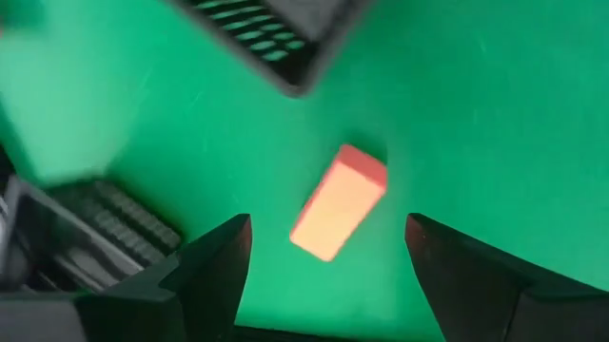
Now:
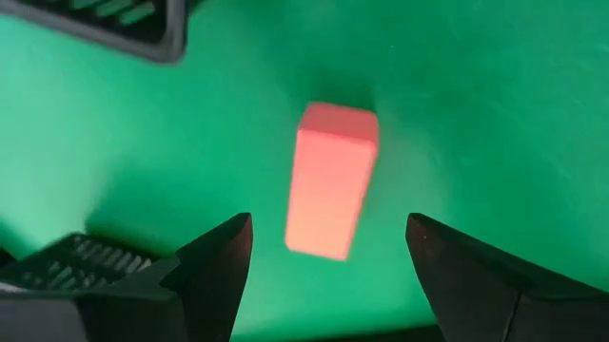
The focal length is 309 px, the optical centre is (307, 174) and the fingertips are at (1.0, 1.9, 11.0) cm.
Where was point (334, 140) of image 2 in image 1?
[357, 175]
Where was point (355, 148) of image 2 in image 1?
[369, 184]
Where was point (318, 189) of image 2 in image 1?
[335, 204]
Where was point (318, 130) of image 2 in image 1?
[346, 163]
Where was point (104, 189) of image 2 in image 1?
[127, 144]
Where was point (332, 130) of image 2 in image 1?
[357, 169]
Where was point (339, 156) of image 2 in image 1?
[357, 187]
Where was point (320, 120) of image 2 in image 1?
[349, 157]
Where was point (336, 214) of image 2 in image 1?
[337, 226]
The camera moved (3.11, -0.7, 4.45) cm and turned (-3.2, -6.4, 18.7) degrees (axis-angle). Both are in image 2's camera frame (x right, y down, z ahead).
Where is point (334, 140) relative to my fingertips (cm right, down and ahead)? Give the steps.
Same point in image 1: (357, 175)
Lens distortion: small
With the camera's turn undone = (357, 175) rotated by (3.2, 6.4, -18.7) degrees = (388, 136)
Disparity in x = 388 − 334 = 54 px
Pixels from centre = 388 − 307 = 81 px
Depth = (focal length × move right − pixels from centre × move ahead) / disparity = (309 × 3.11 − 81 × 4.45) / 54 = (960.99 − 360.45) / 54 = 600.54 / 54 = 11.1 cm
Right of the camera = (x − centre x) × depth / focal length = (334 − 307) × 11.1 / 309 = 1.0 cm
Down from the camera = (y − centre y) × depth / focal length = (140 − 174) × 11.1 / 309 = -1.2 cm
From the fingertips = (right, down, depth) − fingertips = (1.0, -1.2, 11.1) − (1.0, 1.9, 11.0) = (0.0, -3.1, 0.1) cm
Is that point where the fingertips would close? no
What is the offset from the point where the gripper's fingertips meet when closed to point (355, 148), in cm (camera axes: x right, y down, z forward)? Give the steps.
Same point in image 1: (369, 184)
Lens distortion: small
With the camera's turn undone = (369, 184) rotated by (3.2, 6.4, -18.7) degrees = (403, 140)
Disparity in x = 403 − 355 = 48 px
Pixels from centre = 403 − 307 = 96 px
Depth = (focal length × move right − pixels from centre × move ahead) / disparity = (309 × 3.11 − 96 × 4.45) / 48 = (960.99 − 427.2) / 48 = 533.79 / 48 = 11.1 cm
Right of the camera = (x − centre x) × depth / focal length = (355 − 307) × 11.1 / 309 = 1.7 cm
Down from the camera = (y − centre y) × depth / focal length = (148 − 174) × 11.1 / 309 = -0.9 cm
From the fingertips = (right, down, depth) − fingertips = (1.7, -0.9, 11.1) − (1.0, 1.9, 11.0) = (0.7, -2.8, 0.1) cm
Is that point where the fingertips would close? no
